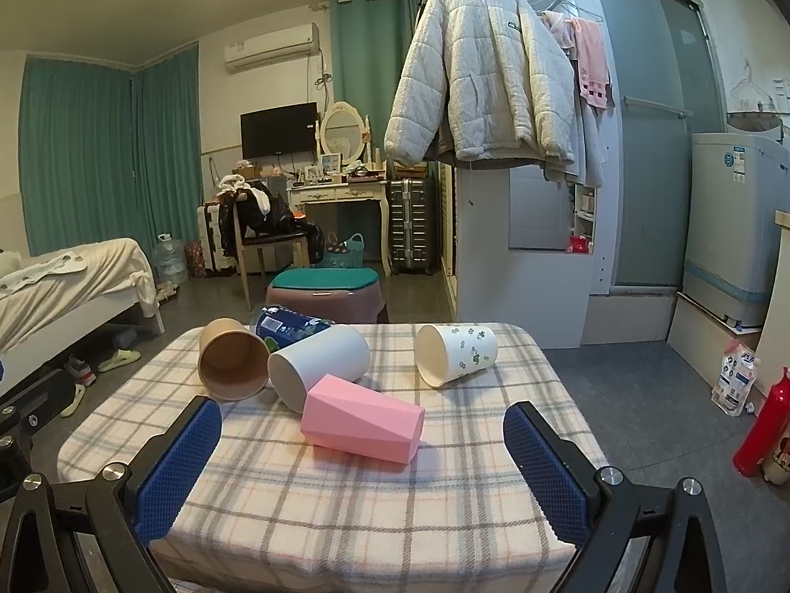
Question: After spinning the image half a turn, is the brown paper cup near x=233, y=356 on the left-hand side?
Answer: No

Question: To swap the places of the brown paper cup near x=233, y=356 and the white cup near x=448, y=354, which way in the image must the brown paper cup near x=233, y=356 move, left or right?
Answer: Right

